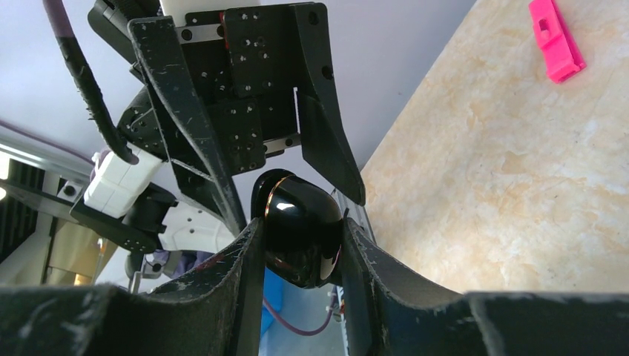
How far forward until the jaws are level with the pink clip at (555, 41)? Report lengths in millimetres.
roughly 273mm

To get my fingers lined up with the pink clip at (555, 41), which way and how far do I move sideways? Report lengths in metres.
right by 0.280m

